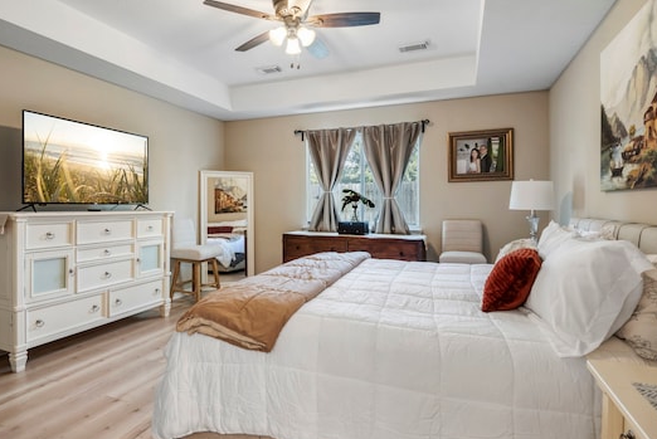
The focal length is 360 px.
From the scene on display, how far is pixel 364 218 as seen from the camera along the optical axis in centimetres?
497

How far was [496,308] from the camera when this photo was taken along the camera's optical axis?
169 centimetres

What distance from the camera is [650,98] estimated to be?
6.21 feet

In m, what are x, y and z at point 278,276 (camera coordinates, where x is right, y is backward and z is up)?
(-0.31, -2.17, -0.34)

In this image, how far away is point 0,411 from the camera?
2.02m

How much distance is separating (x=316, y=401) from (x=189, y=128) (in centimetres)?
430

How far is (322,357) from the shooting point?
4.86 feet

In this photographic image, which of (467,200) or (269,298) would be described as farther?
(467,200)

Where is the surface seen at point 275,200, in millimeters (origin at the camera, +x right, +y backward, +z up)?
(-813, -5320, 282)

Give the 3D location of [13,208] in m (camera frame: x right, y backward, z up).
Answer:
(-2.67, -2.88, 0.10)

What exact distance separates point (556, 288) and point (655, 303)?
280mm

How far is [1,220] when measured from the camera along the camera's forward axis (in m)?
2.48

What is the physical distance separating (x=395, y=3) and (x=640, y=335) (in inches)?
105

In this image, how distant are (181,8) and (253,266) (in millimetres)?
3465

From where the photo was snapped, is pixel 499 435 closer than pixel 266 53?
Yes

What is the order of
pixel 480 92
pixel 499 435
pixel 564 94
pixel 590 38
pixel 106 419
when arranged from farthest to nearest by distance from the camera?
pixel 480 92 → pixel 564 94 → pixel 590 38 → pixel 106 419 → pixel 499 435

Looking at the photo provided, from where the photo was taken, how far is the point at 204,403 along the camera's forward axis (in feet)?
5.24

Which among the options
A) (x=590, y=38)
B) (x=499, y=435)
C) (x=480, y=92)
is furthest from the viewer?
(x=480, y=92)

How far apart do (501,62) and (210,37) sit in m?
2.69

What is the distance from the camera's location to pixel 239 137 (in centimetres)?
545

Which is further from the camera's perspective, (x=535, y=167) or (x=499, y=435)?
(x=535, y=167)

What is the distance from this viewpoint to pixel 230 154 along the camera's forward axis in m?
5.51

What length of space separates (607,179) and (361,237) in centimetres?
245
